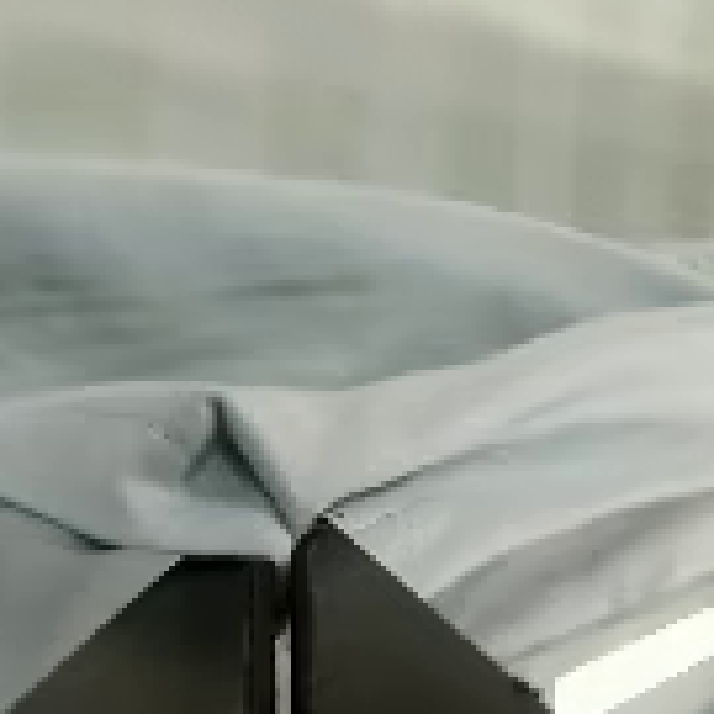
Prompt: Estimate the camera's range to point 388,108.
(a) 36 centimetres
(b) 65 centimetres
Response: a

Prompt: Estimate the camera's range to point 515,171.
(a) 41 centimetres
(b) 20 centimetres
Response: a

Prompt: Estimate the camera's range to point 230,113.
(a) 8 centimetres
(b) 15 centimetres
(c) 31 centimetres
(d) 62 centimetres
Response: c

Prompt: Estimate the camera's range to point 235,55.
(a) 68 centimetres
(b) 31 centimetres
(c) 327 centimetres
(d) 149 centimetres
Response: b

